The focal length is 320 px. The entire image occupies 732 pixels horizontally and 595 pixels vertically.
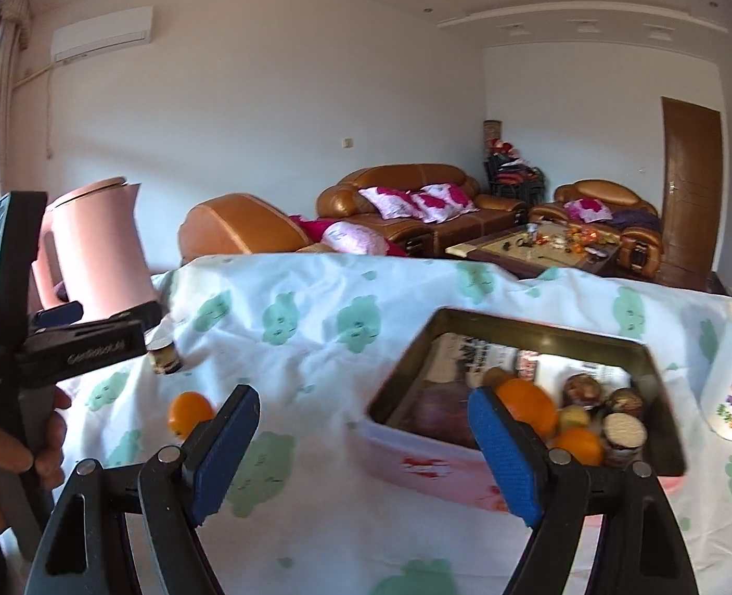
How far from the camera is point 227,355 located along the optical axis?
302mm

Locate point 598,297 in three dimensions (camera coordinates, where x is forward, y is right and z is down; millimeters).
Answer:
(260, 233, -1)

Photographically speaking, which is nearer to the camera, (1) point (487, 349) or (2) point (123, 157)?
(1) point (487, 349)

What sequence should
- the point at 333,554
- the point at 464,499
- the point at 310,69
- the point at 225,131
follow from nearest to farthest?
the point at 333,554, the point at 464,499, the point at 225,131, the point at 310,69

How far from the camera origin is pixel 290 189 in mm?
2511

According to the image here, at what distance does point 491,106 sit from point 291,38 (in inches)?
121.46

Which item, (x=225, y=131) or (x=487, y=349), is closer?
(x=487, y=349)

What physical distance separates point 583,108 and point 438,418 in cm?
455.3

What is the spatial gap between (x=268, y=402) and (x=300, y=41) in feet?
9.843

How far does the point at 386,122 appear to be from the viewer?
9.547 feet

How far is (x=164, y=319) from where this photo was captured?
385 millimetres

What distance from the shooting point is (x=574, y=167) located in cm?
324.7

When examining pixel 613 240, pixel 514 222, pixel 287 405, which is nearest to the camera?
pixel 287 405

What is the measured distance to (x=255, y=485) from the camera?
167 millimetres

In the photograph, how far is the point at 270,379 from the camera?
10.63 inches

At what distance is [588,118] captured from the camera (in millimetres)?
2835

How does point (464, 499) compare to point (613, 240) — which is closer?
point (464, 499)

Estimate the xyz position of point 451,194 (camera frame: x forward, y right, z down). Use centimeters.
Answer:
(292.7, 83.6, -100.4)

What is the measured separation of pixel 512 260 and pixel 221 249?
1366mm

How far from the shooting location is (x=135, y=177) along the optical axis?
5.531 feet

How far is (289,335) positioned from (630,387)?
0.348 meters

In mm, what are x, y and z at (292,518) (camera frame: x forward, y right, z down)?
(147, -41, 125)

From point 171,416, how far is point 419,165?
330.7 cm
